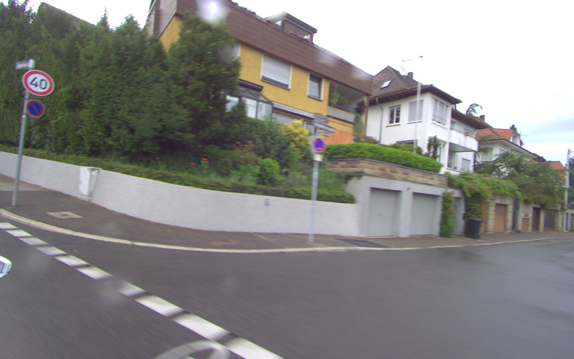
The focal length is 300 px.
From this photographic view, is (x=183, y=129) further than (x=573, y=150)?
No

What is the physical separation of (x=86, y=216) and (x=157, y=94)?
11.7 feet

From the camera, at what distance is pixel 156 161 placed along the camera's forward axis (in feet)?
32.1

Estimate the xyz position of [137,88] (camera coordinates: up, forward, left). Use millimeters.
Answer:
(2787, 8651, 4420)

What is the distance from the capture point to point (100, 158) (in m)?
10.8

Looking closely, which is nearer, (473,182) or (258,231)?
(258,231)

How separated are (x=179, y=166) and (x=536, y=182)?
3062cm

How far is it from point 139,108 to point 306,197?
19.5 feet

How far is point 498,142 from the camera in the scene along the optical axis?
129 feet

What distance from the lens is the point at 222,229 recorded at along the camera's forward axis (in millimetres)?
8361

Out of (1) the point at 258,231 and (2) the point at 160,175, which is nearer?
(2) the point at 160,175

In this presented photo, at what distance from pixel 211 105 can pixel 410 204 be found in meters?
9.91

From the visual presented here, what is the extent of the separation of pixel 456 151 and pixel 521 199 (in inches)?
434

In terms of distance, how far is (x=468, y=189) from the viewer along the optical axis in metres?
16.8

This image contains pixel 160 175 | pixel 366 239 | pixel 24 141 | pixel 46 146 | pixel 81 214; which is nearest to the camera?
pixel 81 214

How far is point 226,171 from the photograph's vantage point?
33.6 feet

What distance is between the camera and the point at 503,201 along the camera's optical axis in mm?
20919

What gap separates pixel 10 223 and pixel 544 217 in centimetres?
3611

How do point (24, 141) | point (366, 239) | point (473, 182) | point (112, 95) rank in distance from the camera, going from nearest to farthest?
1. point (112, 95)
2. point (366, 239)
3. point (24, 141)
4. point (473, 182)

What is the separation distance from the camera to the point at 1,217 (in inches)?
260

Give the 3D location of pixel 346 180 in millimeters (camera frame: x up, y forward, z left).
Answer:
(270, 12546, -2484)

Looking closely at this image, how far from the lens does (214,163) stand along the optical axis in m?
10.1

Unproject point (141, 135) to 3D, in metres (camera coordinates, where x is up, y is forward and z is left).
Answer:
(1.49, 8.77, 4.37)
